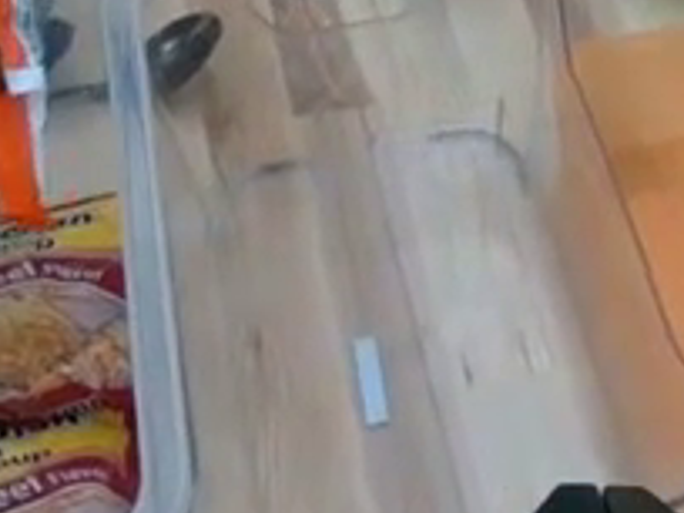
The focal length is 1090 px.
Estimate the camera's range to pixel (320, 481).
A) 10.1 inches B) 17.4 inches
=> B
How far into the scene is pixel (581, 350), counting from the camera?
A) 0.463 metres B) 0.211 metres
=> A
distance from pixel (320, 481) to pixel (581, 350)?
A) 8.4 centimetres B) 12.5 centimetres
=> B
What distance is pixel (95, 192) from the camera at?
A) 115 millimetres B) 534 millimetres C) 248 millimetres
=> B
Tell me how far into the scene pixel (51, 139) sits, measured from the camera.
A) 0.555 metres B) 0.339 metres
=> A
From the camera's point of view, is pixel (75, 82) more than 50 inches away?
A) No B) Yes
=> A
